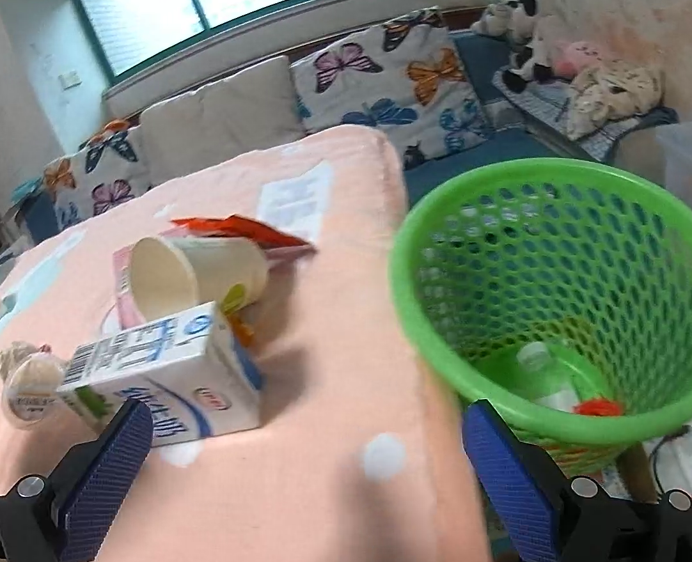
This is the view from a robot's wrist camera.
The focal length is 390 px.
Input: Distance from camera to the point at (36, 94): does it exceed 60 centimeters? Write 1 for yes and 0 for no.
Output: 1
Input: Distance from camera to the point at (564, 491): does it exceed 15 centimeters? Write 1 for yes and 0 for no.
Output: 0
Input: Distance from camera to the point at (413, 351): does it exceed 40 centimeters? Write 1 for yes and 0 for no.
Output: 0
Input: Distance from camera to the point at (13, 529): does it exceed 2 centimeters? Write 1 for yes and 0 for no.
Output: 1
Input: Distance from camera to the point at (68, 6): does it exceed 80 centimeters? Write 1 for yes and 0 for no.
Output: 1
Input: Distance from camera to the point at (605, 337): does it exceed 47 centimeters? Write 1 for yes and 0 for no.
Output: 0
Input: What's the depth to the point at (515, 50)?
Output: 109.0 centimeters
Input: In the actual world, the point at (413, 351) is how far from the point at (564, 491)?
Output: 15.1 centimeters
